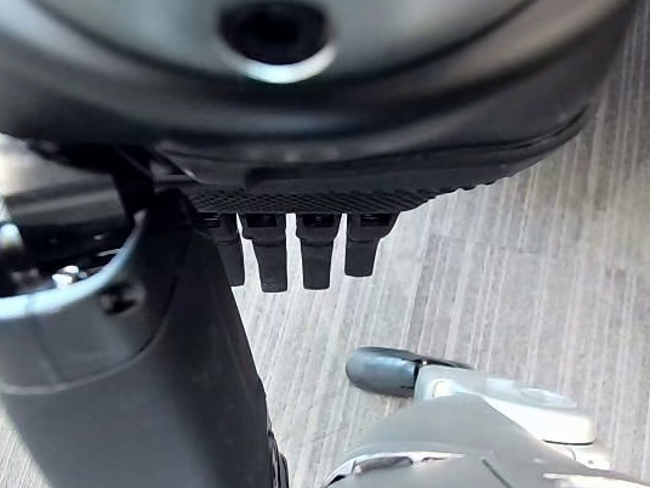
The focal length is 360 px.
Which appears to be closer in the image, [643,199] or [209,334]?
[209,334]

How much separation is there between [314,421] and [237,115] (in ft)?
2.03

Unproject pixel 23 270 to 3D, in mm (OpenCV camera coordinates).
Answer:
(-46, 4, 53)

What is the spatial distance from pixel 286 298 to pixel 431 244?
0.26 meters

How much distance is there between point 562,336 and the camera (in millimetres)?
555

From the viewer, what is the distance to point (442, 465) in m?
0.15

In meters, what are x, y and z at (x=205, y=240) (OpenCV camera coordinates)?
(-0.023, 0.000, 0.069)

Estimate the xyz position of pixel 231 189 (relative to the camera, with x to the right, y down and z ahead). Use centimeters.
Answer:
(-2.1, -1.2, 8.0)

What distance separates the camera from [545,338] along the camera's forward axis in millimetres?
558

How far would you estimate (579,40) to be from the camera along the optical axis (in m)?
0.05

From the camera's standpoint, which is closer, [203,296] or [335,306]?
[203,296]

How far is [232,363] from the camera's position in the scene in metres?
0.07

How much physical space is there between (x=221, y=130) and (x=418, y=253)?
582mm

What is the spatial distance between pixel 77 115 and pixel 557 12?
2.49 inches

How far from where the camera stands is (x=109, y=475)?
6.0cm

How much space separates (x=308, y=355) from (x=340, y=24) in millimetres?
603

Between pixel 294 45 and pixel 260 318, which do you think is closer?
pixel 294 45

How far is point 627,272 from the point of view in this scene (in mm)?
557

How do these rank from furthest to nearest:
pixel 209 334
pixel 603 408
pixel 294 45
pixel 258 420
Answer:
pixel 603 408
pixel 258 420
pixel 209 334
pixel 294 45

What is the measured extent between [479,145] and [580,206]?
632 millimetres

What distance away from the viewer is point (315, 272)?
0.652ft

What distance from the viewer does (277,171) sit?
6.5 centimetres

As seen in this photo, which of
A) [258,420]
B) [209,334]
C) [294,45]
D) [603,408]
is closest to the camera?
[294,45]
